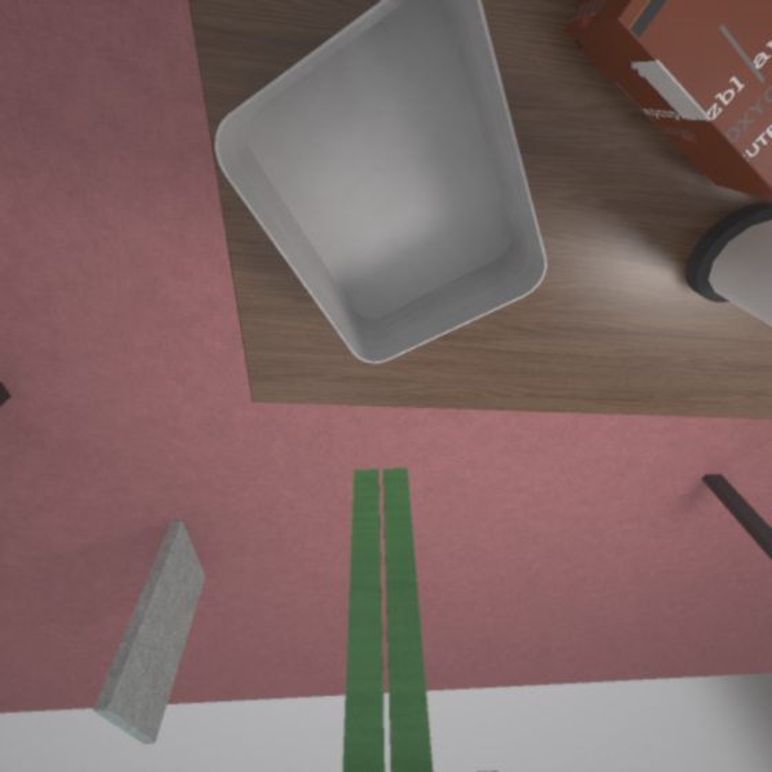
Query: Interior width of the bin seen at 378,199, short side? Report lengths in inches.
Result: 6.4 inches.
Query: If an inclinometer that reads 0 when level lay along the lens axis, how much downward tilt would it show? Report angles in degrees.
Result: 51°.
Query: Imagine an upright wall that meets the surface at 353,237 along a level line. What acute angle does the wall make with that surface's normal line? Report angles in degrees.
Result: 0°.
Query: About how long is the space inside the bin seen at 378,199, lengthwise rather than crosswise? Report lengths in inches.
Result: 7.6 inches.
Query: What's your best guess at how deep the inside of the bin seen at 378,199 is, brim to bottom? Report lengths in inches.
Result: 3.0 inches.
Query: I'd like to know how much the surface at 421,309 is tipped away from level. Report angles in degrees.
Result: 90°.
